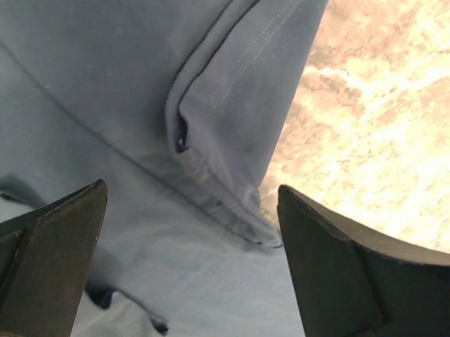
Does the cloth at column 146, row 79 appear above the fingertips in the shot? Yes.
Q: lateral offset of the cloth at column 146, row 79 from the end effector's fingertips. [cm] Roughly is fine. It's 2 centimetres left.
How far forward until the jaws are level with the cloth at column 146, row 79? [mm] Around 40 millimetres forward.
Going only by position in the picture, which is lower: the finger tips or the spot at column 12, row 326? The spot at column 12, row 326 is lower in the picture.
